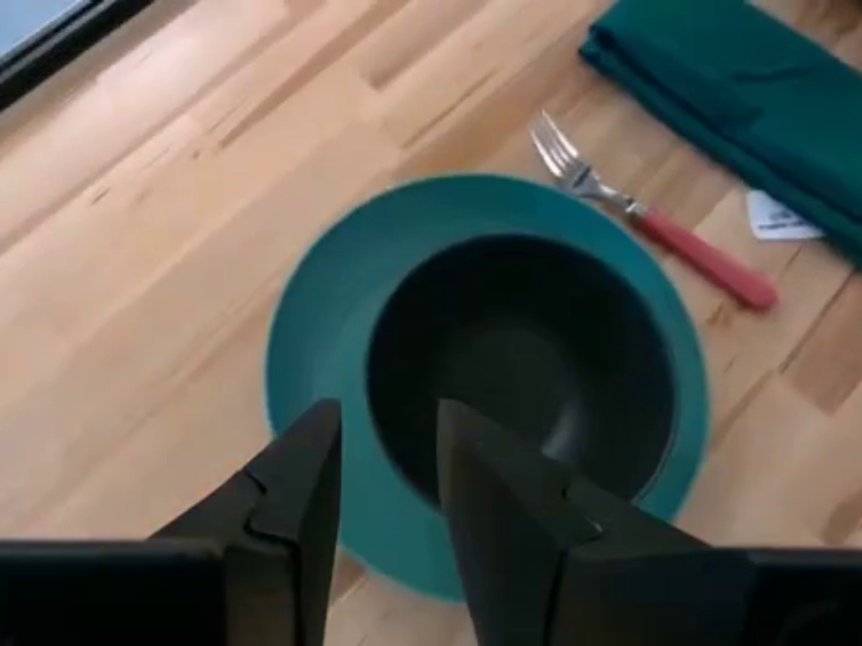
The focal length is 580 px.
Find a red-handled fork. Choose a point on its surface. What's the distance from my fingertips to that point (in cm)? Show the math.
Where the fingertips would meet: at (399, 430), depth ≈ 11.0 cm
Red-handled fork: at (749, 288), depth ≈ 37.0 cm
Forward = object depth − fingertip depth = 37.0 − 11.0 = 26.0 cm
Right of the fingertips ≈ 25.0 cm
Down from the fingertips ≈ -4.5 cm
Straight-line distance = √(forward² + right² + down²) = √(26.0² + 25.0² + (-4.5)²) = 36.3 cm
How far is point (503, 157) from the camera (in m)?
0.409
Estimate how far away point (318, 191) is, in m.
0.404
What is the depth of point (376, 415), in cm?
27.9
